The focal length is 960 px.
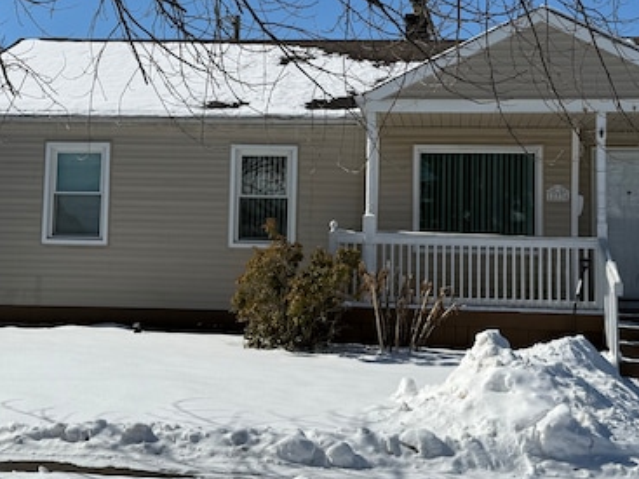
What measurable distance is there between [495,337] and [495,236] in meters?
4.18

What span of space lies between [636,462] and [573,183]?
773cm

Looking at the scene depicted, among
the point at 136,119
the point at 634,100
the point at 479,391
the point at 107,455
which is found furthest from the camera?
the point at 136,119

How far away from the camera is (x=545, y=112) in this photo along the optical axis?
38.9 ft

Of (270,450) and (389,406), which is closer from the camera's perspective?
(270,450)

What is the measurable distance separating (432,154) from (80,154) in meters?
5.26

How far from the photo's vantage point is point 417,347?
1192 centimetres

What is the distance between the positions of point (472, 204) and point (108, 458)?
8.80 meters

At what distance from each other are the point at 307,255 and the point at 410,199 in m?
1.70

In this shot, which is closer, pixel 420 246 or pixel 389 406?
pixel 389 406

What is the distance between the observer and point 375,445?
6.22m

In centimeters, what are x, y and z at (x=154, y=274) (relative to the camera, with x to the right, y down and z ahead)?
(-245, 51, 1419)

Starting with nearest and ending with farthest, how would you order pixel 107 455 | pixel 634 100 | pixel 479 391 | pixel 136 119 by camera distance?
pixel 107 455, pixel 479 391, pixel 634 100, pixel 136 119

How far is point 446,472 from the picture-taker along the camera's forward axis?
19.1ft

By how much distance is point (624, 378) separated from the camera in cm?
1030

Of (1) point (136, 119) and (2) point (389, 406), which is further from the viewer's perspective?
(1) point (136, 119)

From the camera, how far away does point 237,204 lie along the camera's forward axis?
14159 mm

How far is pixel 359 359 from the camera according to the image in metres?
10.7

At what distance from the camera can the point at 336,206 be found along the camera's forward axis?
14.1 m

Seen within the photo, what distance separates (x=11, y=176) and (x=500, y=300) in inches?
291

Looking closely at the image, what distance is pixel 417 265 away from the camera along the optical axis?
40.0 ft

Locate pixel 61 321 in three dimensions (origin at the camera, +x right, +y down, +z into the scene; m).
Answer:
(-3.83, 1.21, 14.27)

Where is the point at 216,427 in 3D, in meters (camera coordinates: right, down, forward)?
(-0.70, 1.28, 6.59)
